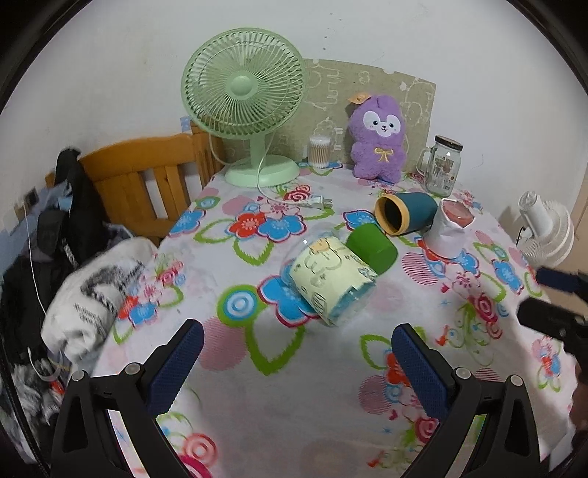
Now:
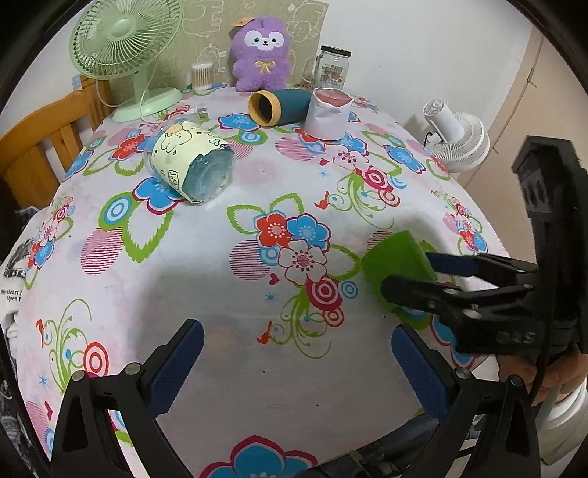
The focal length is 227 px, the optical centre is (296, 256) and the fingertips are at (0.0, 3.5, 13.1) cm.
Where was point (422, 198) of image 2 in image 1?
[518, 326]
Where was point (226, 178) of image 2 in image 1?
[360, 302]
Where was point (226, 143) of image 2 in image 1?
[374, 275]
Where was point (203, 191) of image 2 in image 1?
[342, 317]
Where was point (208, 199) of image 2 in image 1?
[341, 322]
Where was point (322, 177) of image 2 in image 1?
[443, 307]
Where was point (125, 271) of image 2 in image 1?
[248, 379]
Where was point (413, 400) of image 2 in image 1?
out of view
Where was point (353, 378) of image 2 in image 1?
out of view
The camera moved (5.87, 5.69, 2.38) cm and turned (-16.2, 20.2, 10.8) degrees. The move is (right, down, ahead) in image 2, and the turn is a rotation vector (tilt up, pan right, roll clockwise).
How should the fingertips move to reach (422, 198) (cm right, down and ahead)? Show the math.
Same point in image 1: (518, 326)
Lens distortion: too large to triangulate
Depth by eye: about 27.5 cm
Right of the camera: about 17.8 cm
Down from the camera: about -8.2 cm
From the fingertips = (right, down, depth) - fingertips = (17.8, -8.2, 27.5) - (0.0, 3.5, 13.1) = (17.8, -11.7, 14.4) cm
Is that point where the fingertips would close? no
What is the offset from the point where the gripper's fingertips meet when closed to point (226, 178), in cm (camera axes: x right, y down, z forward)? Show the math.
Same point in image 1: (360, 302)
Lens distortion: too large to triangulate
Depth by eye: about 21.7 cm
Right of the camera: about -7.2 cm
Down from the camera: about -8.1 cm
From the fingertips = (right, down, depth) - fingertips = (-7.2, -8.1, 21.7) - (0.0, 3.5, 13.1) = (-7.2, -11.6, 8.6) cm
Is that point where the fingertips would close? no
